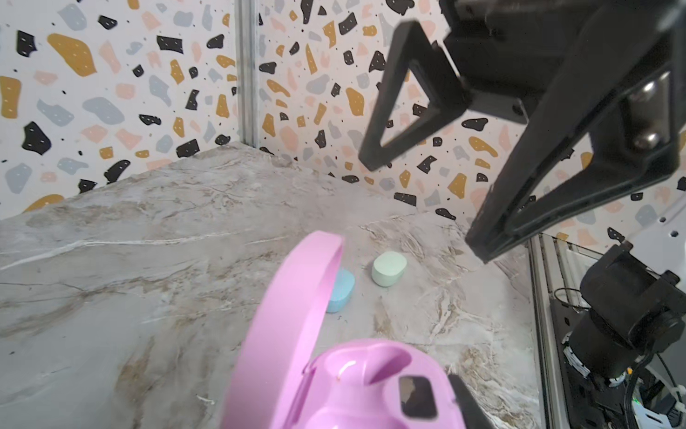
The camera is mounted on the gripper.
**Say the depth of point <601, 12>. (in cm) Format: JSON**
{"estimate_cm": 8.8}

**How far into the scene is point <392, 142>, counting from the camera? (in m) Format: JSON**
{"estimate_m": 0.194}

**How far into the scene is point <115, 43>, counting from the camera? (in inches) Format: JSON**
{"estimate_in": 21.3}

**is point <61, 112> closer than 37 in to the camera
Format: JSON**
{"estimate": true}

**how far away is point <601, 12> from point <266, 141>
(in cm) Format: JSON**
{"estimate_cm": 84.2}

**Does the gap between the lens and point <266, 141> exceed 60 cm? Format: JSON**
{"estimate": true}

